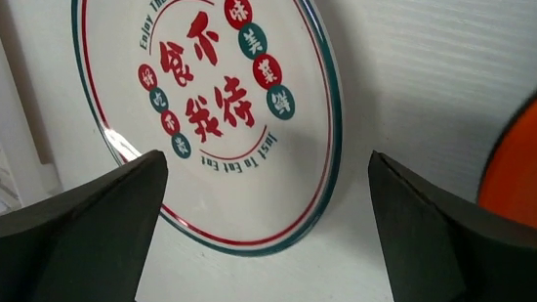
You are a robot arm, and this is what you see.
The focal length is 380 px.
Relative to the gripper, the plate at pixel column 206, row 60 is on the left.
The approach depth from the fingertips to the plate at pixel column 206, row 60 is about 3in.
